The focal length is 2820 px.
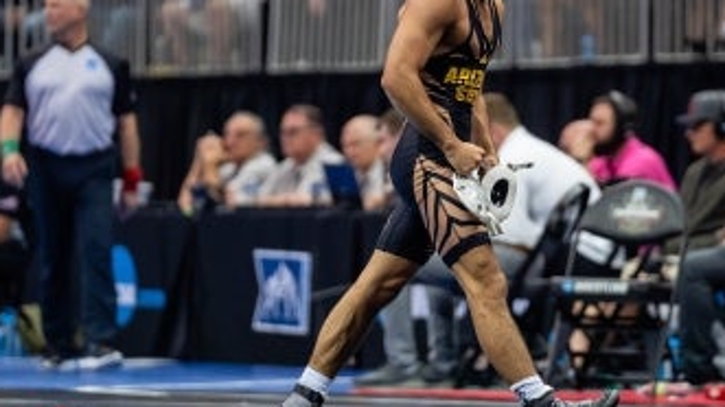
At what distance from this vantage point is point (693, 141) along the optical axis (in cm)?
1682

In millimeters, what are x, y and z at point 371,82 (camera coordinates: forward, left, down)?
(20610, -64, -890)

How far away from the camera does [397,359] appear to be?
17.0 m

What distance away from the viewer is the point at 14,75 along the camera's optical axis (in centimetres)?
1813

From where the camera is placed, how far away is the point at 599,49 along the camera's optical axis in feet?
62.6

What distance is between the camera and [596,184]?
57.0 ft

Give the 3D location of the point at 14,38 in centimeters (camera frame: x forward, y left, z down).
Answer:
(2315, 285, -135)

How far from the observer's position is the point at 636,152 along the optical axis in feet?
58.0

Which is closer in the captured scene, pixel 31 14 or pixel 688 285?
pixel 688 285

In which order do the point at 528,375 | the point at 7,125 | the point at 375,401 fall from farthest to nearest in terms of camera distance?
1. the point at 7,125
2. the point at 375,401
3. the point at 528,375

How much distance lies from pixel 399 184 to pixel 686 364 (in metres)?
5.50

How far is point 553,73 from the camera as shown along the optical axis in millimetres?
19374

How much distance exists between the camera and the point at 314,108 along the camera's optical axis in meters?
19.5

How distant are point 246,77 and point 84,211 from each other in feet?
12.5

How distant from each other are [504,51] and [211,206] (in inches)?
94.8

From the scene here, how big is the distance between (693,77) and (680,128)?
1.27 feet

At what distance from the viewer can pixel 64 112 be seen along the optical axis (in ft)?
58.8

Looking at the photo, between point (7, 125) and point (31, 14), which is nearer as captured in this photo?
point (7, 125)

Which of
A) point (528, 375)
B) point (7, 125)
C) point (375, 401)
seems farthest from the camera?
point (7, 125)

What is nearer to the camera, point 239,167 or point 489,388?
point 489,388

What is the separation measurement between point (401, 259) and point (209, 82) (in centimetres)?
1116

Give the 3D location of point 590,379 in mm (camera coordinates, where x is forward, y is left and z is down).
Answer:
(16667, -1349, 1045)

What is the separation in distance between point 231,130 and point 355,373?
239 cm
